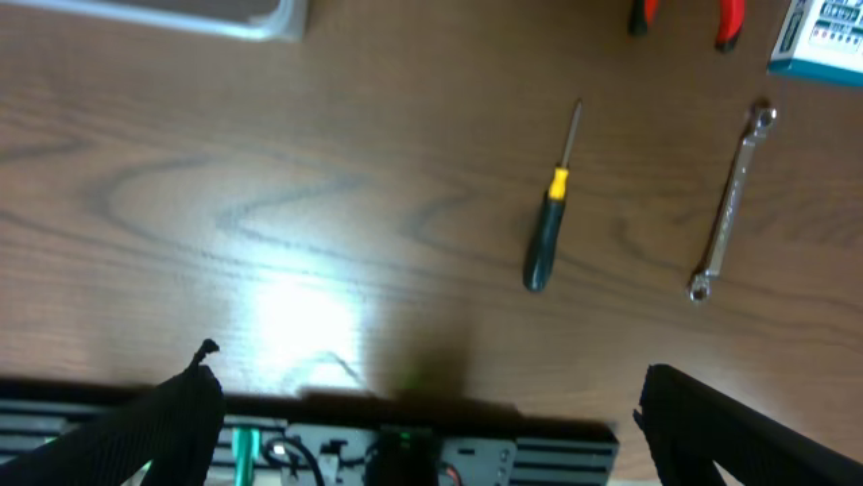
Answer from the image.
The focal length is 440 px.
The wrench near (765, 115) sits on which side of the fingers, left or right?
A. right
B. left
A. right
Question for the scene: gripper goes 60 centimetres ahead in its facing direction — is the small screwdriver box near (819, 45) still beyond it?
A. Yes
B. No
B. No
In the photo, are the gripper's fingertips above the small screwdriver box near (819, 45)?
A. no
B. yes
A. no
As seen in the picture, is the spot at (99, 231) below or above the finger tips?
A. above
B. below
A. above
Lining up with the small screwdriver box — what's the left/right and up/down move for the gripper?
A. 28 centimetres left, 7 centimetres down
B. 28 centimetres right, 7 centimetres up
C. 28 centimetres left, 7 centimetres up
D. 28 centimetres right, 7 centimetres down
B. 28 centimetres right, 7 centimetres up
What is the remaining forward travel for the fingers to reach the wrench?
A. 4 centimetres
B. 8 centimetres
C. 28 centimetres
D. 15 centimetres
C. 28 centimetres
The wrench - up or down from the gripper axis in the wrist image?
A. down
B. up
B. up
